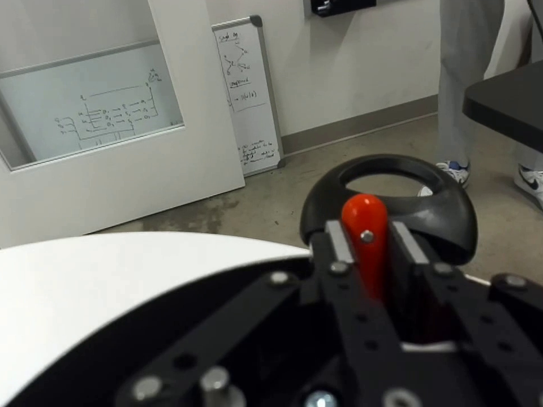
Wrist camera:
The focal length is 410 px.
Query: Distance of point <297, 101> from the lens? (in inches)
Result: It's about 68.6 in away.
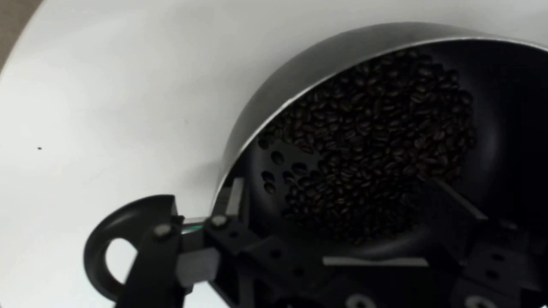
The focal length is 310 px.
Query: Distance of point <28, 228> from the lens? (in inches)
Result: It's about 11.8 in away.
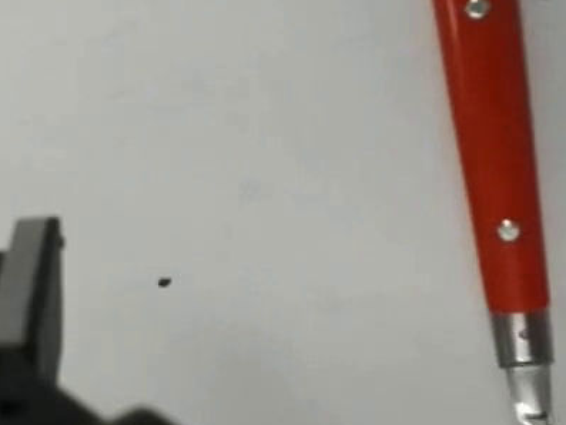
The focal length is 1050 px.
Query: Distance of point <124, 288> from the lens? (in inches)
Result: It's about 10.8 in away.
